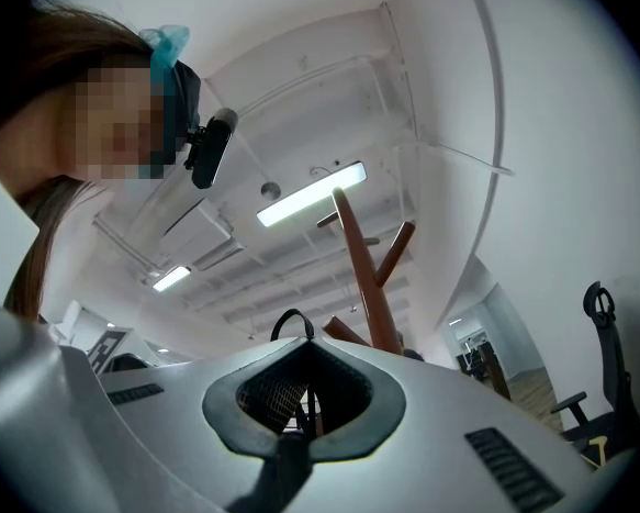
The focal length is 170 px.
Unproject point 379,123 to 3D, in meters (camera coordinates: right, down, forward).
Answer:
(0.712, -1.579, 1.596)

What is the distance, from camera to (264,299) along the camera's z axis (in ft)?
12.515

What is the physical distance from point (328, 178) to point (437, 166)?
4.178 ft

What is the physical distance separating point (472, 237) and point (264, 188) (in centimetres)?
223.3

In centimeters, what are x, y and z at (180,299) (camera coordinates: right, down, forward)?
(-368.6, 115.4, 355.9)

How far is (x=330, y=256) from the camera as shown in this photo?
3.105m

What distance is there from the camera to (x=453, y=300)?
2.379 m

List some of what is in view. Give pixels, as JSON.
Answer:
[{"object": "pole", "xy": [365, 285]}]

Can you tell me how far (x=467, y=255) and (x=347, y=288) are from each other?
262.7cm

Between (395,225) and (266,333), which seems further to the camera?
(266,333)

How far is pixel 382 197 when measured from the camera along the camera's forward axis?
2.447 m

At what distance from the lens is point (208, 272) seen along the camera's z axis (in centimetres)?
303.7

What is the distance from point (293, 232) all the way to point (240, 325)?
11.525 feet

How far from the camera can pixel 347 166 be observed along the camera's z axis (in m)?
1.503

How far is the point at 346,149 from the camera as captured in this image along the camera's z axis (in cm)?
181.8

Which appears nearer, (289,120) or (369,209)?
(289,120)

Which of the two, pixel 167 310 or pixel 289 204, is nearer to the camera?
pixel 289 204

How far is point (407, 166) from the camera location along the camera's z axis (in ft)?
6.349
